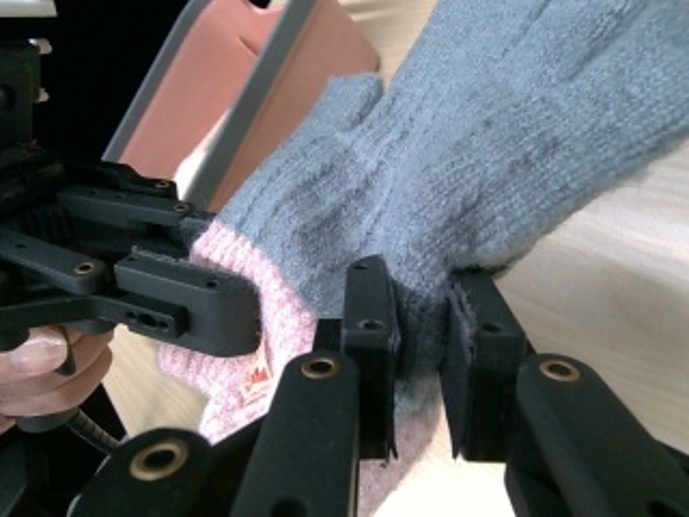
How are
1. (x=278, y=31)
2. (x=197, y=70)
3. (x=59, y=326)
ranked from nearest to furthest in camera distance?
(x=59, y=326) < (x=278, y=31) < (x=197, y=70)

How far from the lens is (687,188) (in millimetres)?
183

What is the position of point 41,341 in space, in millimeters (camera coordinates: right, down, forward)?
(-95, 26, 151)

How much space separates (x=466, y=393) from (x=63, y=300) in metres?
0.114

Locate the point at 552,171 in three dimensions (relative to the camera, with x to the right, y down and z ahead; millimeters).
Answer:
(40, -17, 88)

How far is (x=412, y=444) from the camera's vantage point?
3.91 inches

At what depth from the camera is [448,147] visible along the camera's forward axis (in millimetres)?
97

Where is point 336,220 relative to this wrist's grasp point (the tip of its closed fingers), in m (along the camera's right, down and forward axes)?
(-0.016, -0.016, 0.006)

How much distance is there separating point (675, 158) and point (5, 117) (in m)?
0.259

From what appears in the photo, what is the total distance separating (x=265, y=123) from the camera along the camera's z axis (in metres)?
0.294

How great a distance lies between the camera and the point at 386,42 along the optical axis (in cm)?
36.1

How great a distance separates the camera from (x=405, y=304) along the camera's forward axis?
0.313ft

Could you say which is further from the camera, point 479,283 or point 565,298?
point 565,298

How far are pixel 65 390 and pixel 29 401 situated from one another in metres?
0.013

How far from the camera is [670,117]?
0.078 metres

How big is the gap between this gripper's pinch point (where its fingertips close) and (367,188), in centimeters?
2.7

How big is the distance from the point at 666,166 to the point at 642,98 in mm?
140

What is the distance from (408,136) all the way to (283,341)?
63mm

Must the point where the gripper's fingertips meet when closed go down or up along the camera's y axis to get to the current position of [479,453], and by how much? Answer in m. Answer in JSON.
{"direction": "down", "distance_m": 0.026}

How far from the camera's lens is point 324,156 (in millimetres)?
130

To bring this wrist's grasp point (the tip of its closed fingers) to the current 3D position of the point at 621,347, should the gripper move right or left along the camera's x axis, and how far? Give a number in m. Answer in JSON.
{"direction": "right", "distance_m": 0.095}

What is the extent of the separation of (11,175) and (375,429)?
0.160 m

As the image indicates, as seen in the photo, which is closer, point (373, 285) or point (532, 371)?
point (532, 371)

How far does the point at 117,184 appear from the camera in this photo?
0.606 feet

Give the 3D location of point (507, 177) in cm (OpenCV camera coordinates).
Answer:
(3.2, -1.6, 9.1)

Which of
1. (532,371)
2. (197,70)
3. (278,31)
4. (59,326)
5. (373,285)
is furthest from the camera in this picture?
(197,70)

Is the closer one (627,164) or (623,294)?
(627,164)
